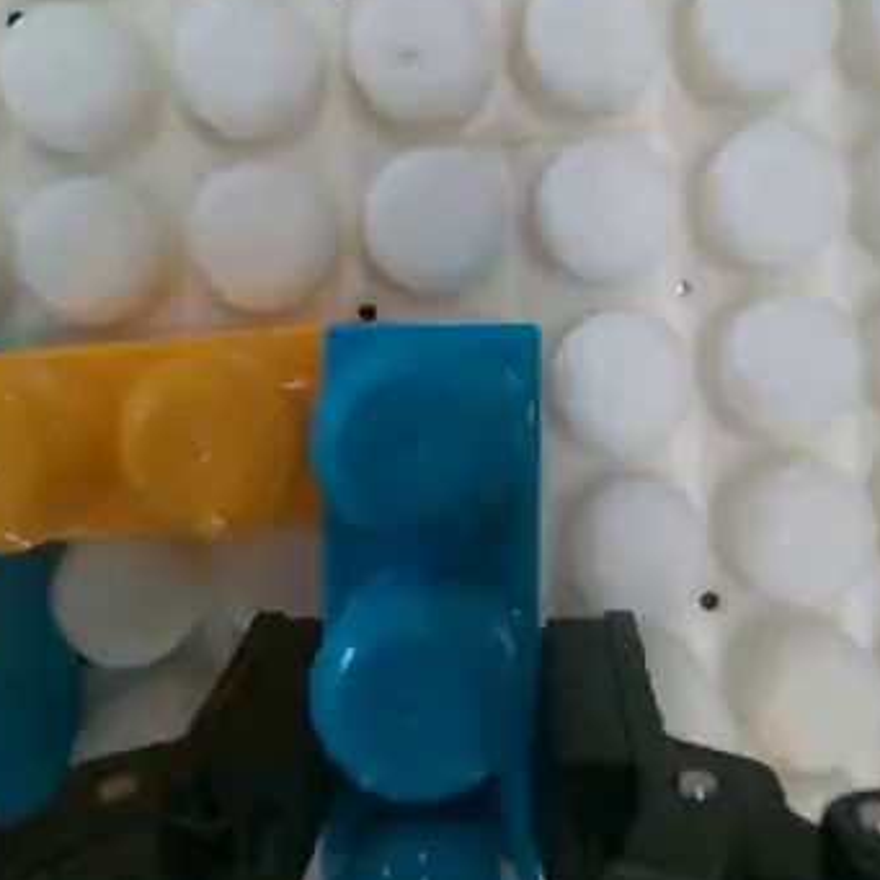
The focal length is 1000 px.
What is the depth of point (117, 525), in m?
0.152
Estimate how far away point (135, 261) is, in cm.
17.9
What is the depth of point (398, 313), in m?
0.188
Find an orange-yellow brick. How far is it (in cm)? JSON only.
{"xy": [120, 440], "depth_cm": 14.1}
